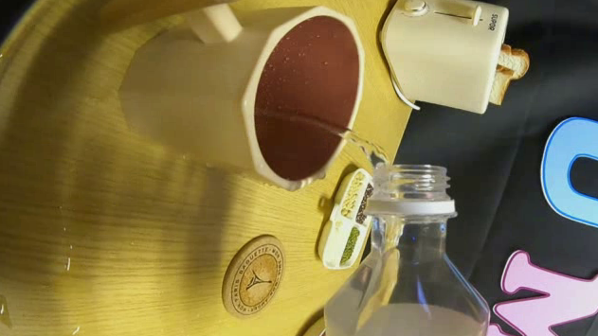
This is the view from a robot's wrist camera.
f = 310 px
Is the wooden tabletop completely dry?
No, there are drops of liquid on it.
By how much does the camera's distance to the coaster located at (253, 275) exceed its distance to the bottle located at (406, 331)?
178 millimeters
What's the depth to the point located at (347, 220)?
400 millimeters
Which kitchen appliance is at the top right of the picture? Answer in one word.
Toaster
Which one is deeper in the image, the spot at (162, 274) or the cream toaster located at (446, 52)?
the cream toaster located at (446, 52)
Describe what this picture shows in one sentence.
Seen sideways, a cream pitcher with a reddish-brown interior and a clear plastic bottle are held mouth to mouth with liquid running between them, over a wooden table with a toaster, a round coaster and a divided dish.
